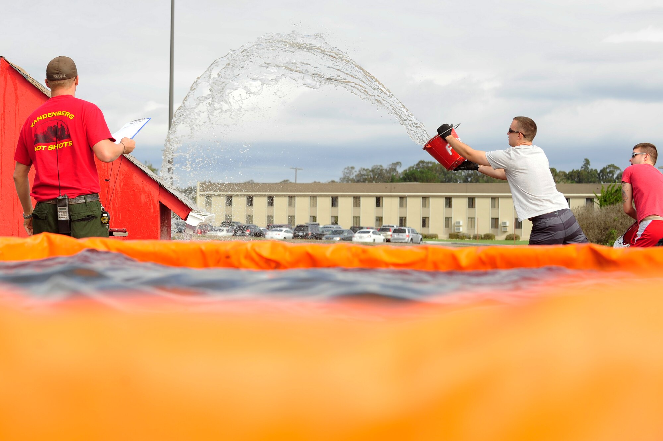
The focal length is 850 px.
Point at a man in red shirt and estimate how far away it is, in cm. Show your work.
Pixel: (64, 157)
Edge pixels: (61, 232), (67, 57)
Size in the image = √((67 − 61)² + (232 − 57)²) = 175 px
Real size ≈ 102.1 cm
Depth = focal length × real size ÷ size in the image = 850 × 102.1 ÷ 175 = 495.9 cm
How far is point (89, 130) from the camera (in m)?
4.949
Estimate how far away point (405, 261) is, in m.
3.670
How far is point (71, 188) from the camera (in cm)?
495.4
